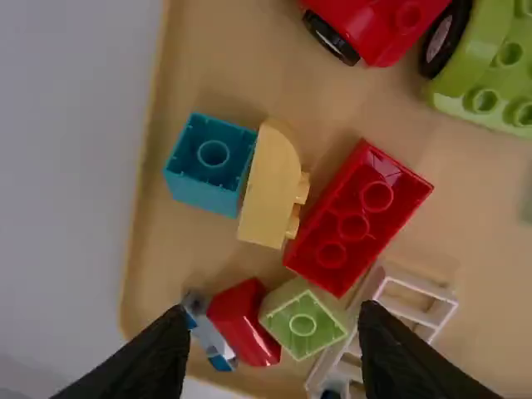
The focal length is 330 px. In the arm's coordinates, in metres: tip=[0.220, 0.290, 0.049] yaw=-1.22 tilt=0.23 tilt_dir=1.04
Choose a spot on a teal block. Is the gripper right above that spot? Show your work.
Teal block: at (200, 194)
Spot straight below the gripper: (292, 246)
Gap right in the picture ≈ -0.038 m
Gap up in the picture ≈ 0.025 m
Picture right, in the arm's axes = (cos(yaw), sin(yaw)) = (cos(-1.22), sin(-1.22)) = (0.344, -0.939)
Picture up, in the arm's axes = (-sin(yaw), cos(yaw)) = (0.939, 0.344)
Move = gap right × picture right + gap up × picture up = -0.038 × (0.344, -0.939) + 0.025 × (0.939, 0.344) = (0.010, 0.044) m
Target = tip + move = (0.220, 0.290) + (0.010, 0.044) = (0.230, 0.334) m
Length of the move = √(0.010² + 0.044²) = 0.045 m
Lined up (within 0.02 m)? 0.045 ≥ 0.02, so no
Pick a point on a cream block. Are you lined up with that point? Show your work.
Cream block: at (268, 191)
Spot straight below the gripper: (292, 246)
Gap right in the picture ≈ -0.008 m
Gap up in the picture ≈ 0.027 m
Picture right, in the arm's axes = (cos(yaw), sin(yaw)) = (cos(-1.22), sin(-1.22)) = (0.344, -0.939)
Picture up, in the arm's axes = (-sin(yaw), cos(yaw)) = (0.939, 0.344)
Move = gap right × picture right + gap up × picture up = -0.008 × (0.344, -0.939) + 0.027 × (0.939, 0.344) = (0.023, 0.017) m
Target = tip + move = (0.220, 0.290) + (0.023, 0.017) = (0.243, 0.307) m
Length of the move = √(0.023² + 0.017²) = 0.029 m
Lined up (within 0.02 m)? 0.029 ≥ 0.02, so no
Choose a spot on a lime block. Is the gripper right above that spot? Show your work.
Lime block: at (303, 319)
Spot straight below the gripper: (292, 246)
Gap right in the picture ≈ 0.006 m
Gap up in the picture ≈ -0.043 m
Picture right, in the arm's axes = (cos(yaw), sin(yaw)) = (cos(-1.22), sin(-1.22)) = (0.344, -0.939)
Picture up, in the arm's axes = (-sin(yaw), cos(yaw)) = (0.939, 0.344)
Move = gap right × picture right + gap up × picture up = 0.006 × (0.344, -0.939) + (-0.043) × (0.939, 0.344) = (-0.038, -0.020) m
Target = tip + move = (0.220, 0.290) + (-0.038, -0.020) = (0.182, 0.270) m
Length of the move = √((-0.038)² + (-0.020)²) = 0.043 m
Lined up (within 0.02 m)? 0.043 ≥ 0.02, so no
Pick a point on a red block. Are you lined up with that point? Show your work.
Red block: at (357, 219)
Spot straight below the gripper: (292, 246)
Gap right in the picture ≈ 0.029 m
Gap up in the picture ≈ 0.012 m
Picture right, in the arm's axes = (cos(yaw), sin(yaw)) = (cos(-1.22), sin(-1.22)) = (0.344, -0.939)
Picture up, in the arm's axes = (-sin(yaw), cos(yaw)) = (0.939, 0.344)
Move = gap right × picture right + gap up × picture up = 0.029 × (0.344, -0.939) + 0.012 × (0.939, 0.344) = (0.021, -0.023) m
Target = tip + move = (0.220, 0.290) + (0.021, -0.023) = (0.241, 0.267) m
Length of the move = √(0.021² + (-0.023)²) = 0.031 m
Lined up (within 0.02 m)? 0.031 ≥ 0.02, so no
